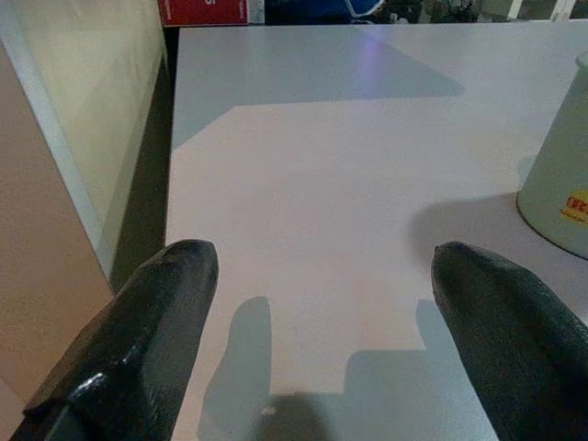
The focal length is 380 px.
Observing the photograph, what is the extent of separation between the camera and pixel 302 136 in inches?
12.16

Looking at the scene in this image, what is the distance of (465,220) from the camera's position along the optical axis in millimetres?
223

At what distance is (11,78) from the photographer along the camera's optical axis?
148mm

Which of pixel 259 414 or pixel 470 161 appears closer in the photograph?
pixel 259 414

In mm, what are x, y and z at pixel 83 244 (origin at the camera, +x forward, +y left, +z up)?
(206, 120, -13)

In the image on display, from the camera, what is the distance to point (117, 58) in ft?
1.05

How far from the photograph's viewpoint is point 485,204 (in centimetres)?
23.7

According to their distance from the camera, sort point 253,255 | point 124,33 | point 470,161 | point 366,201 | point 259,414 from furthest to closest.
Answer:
point 124,33
point 470,161
point 366,201
point 253,255
point 259,414

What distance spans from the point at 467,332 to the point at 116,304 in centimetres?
7.4

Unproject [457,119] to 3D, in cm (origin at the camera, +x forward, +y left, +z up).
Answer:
(34.2, -14.4, 9.4)

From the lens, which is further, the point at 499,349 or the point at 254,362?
the point at 254,362

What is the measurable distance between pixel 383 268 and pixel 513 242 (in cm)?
8.1

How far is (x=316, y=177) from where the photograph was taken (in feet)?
0.85

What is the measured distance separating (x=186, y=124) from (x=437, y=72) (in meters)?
0.32

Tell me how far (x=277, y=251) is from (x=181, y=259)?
0.378 ft

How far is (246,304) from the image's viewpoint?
169 millimetres

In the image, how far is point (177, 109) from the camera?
0.35m

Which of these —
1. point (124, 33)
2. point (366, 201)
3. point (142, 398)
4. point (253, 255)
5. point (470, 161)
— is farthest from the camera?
point (124, 33)

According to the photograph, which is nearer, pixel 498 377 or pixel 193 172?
pixel 498 377

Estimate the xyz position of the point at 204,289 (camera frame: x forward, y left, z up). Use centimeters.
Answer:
(9.3, 2.4, -1.7)

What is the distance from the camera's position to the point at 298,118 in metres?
0.34

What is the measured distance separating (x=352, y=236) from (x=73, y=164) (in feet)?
0.51

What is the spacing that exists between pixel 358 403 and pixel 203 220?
132 mm
